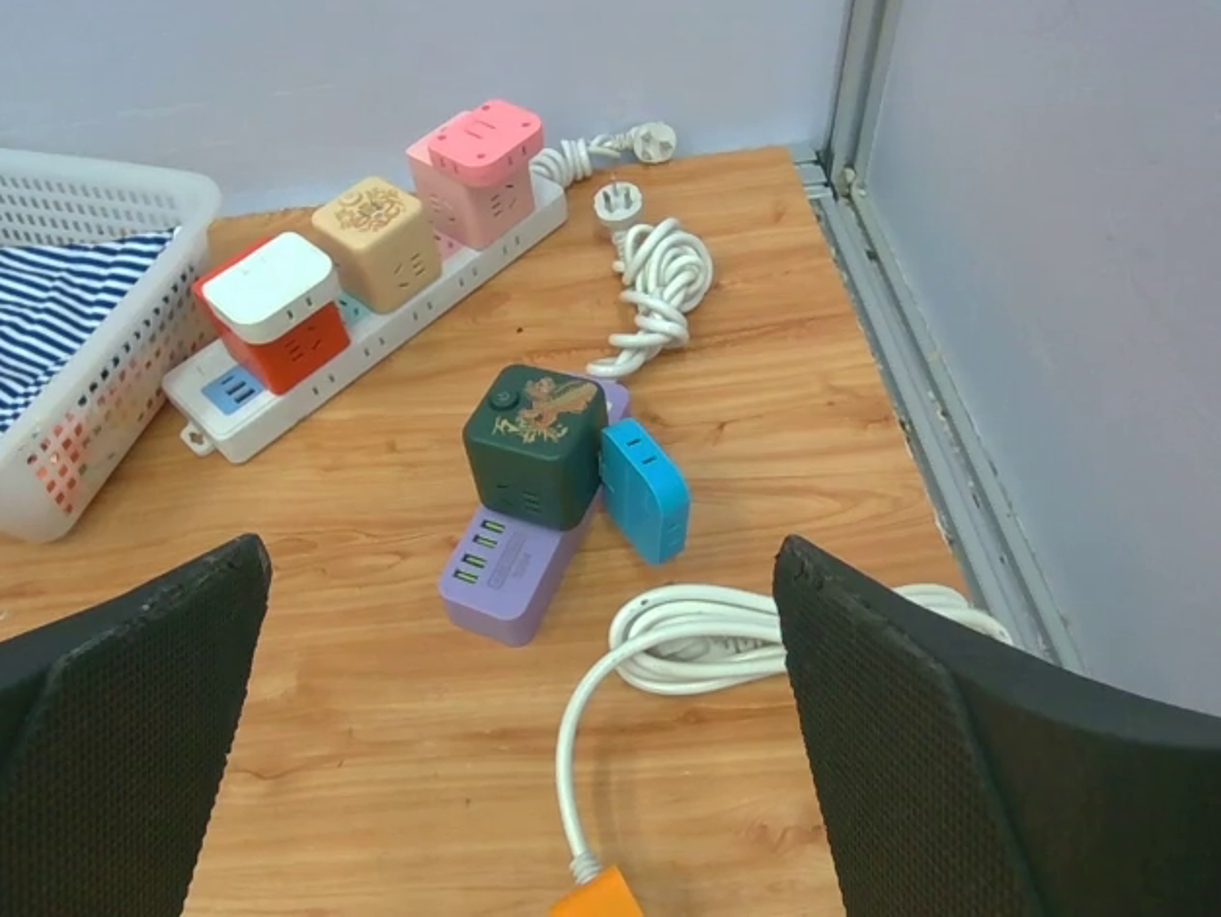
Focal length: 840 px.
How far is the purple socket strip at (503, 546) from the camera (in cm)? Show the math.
Actual span ~ 5.6 cm
Endpoints: (464, 527), (560, 575)
Span in pixels = sqrt((560 - 464)**2 + (575 - 527)**2) = 107 px
Depth = focal length * actual span / span in pixels = 840 * 5.6 / 107 = 44.0 cm
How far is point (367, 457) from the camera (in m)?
0.52
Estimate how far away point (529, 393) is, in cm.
41.0
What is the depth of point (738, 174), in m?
0.65
